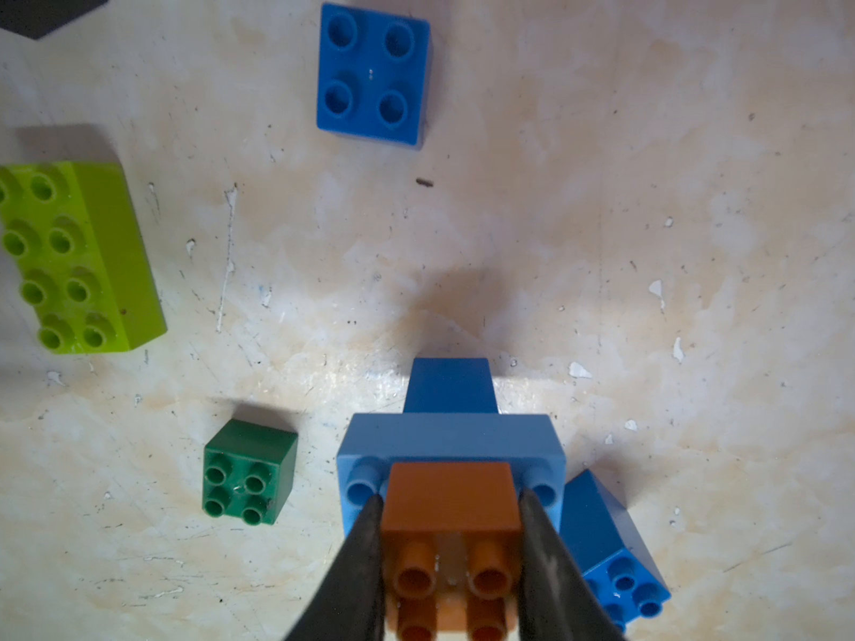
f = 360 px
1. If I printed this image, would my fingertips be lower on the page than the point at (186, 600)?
No.
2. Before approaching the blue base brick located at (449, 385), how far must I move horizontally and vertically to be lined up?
0mm to the left and 4mm up in the gripper's own frame.
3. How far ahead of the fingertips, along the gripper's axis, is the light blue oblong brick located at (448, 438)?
Approx. 14mm.
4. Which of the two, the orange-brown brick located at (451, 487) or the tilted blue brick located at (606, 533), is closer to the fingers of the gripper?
That's the orange-brown brick.
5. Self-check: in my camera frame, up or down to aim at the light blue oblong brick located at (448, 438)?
Looks like up.
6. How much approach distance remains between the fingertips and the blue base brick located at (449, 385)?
Roughly 46mm ahead of the tips.
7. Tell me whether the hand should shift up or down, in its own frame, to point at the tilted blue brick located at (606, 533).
For pointing at the tilted blue brick located at (606, 533), the required vertical shift in the gripper's frame is down.
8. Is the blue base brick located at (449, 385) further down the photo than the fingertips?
No.
